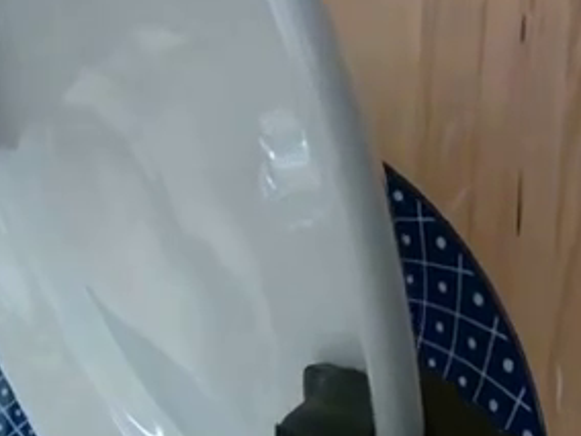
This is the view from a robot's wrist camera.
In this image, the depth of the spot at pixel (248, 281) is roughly 140 millimeters.
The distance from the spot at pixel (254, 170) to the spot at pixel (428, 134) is 106 millimeters.
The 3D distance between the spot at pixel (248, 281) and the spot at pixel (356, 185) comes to 68 millimeters.
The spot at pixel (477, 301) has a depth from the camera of 169 millimeters.
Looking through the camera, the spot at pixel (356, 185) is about 77 millimeters away.
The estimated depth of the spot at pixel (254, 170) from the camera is 134 millimeters.
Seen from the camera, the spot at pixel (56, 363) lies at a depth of 205 millimeters.
